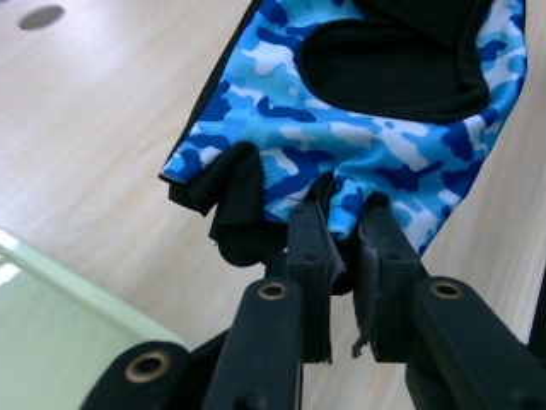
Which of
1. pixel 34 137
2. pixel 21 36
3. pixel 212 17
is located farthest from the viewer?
pixel 21 36

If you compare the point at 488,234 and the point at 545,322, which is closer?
the point at 488,234

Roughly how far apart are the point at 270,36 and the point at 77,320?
0.586 feet

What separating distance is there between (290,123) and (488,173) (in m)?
0.17

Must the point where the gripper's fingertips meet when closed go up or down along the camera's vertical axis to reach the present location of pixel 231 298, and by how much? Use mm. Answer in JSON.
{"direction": "down", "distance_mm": 43}

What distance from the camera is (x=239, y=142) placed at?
0.320ft

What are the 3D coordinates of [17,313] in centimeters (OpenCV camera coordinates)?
(-13.7, 5.9, 21.1)

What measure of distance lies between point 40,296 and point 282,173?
18.5cm

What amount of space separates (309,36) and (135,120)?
231mm

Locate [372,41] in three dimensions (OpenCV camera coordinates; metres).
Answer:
(0.029, -0.047, 0.103)

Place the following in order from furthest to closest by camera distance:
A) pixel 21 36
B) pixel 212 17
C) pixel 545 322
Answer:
pixel 21 36 > pixel 212 17 > pixel 545 322

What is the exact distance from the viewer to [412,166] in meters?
0.09

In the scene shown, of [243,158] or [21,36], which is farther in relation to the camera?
[21,36]

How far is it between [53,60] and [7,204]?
177 mm

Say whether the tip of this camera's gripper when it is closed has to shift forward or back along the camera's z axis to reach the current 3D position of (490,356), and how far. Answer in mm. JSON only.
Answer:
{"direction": "back", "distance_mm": 65}

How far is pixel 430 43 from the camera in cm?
10.1

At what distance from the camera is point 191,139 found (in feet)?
0.32

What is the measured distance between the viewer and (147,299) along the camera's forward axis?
0.21m

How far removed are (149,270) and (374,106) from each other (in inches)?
6.66

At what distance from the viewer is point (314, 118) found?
0.313ft

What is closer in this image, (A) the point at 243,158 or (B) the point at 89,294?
(A) the point at 243,158

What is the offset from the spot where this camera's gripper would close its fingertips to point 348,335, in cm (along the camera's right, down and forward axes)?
(1.6, 5.7, 6.5)

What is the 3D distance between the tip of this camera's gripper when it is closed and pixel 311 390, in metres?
0.10

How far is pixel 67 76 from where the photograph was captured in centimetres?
35.4

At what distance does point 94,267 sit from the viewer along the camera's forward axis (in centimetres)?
22.7

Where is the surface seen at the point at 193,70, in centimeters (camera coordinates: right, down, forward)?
(-6.8, -11.6, 32.7)

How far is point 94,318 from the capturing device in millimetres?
201
